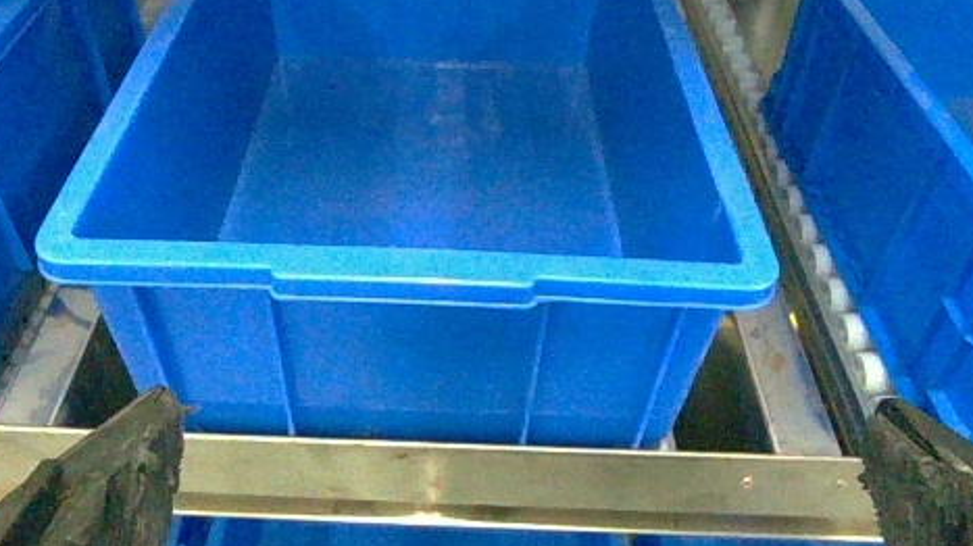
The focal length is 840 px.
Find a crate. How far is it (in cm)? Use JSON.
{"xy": [407, 182], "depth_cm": 69.4}
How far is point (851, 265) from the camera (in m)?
0.585
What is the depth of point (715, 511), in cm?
45.9
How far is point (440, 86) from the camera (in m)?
0.826
